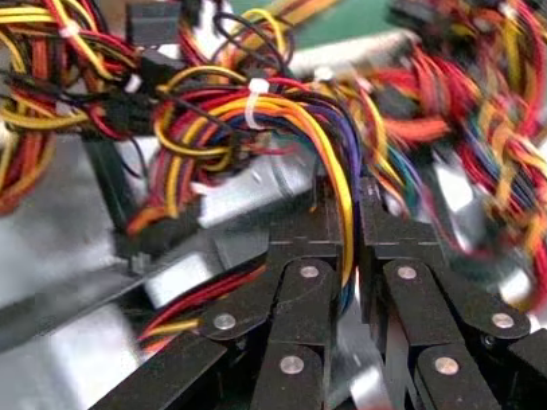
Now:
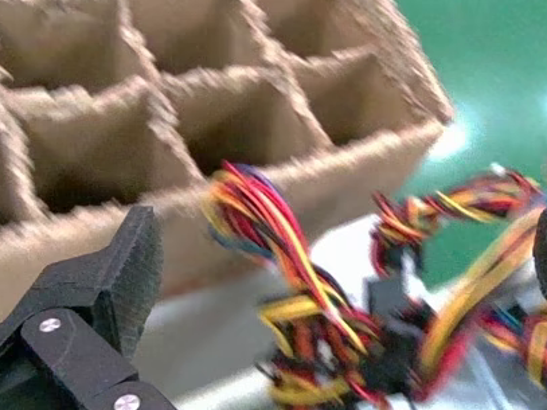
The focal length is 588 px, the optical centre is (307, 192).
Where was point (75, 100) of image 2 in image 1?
out of view
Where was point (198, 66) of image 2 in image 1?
out of view
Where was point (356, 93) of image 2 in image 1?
out of view
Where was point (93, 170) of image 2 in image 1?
out of view
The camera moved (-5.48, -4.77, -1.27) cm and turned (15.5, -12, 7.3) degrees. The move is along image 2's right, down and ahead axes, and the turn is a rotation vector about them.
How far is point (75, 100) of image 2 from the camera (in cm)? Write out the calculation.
In image 1: out of view, so can't triangulate
Depth by eye ≈ 35.0 cm
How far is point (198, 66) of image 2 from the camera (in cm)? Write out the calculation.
In image 1: out of view, so can't triangulate
Depth by eye ≈ 51.4 cm
